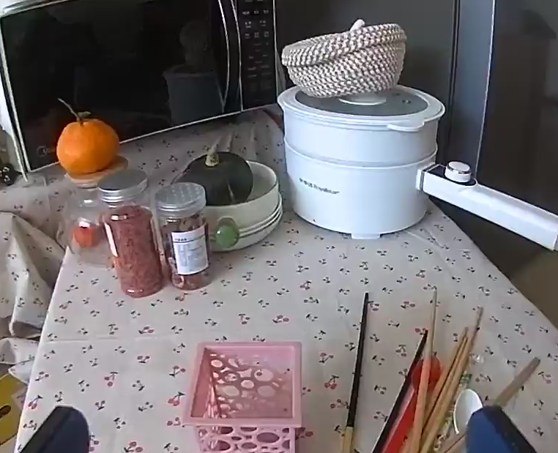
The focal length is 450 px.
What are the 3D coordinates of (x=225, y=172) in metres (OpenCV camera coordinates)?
(-0.069, -0.072, 0.589)

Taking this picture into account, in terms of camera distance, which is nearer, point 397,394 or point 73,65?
point 397,394

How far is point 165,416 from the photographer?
37.3 centimetres

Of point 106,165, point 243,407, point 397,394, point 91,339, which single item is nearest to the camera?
point 243,407

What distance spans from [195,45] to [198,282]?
1.241ft

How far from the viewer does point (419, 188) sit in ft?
1.91

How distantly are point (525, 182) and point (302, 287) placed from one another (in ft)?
2.00

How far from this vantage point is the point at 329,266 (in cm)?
57.0

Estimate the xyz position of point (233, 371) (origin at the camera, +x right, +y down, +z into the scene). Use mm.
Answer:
(-34, 109, 329)

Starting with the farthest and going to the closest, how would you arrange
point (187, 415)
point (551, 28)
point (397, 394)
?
point (551, 28), point (397, 394), point (187, 415)

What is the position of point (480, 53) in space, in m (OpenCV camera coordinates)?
(0.309, -0.278, 0.616)

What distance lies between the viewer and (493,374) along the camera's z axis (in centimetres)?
39.8

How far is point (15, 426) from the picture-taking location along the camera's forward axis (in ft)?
2.14

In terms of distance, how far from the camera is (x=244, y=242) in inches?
23.04

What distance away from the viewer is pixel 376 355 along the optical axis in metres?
0.44

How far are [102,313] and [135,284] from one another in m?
0.05

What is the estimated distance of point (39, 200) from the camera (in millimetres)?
626

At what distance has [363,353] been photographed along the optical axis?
0.44 meters

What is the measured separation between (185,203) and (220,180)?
107 millimetres

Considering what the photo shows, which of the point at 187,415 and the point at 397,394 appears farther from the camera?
the point at 397,394

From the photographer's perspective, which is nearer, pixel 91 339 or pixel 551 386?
pixel 551 386

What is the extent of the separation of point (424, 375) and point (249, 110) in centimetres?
54.3

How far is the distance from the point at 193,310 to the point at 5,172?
420 mm
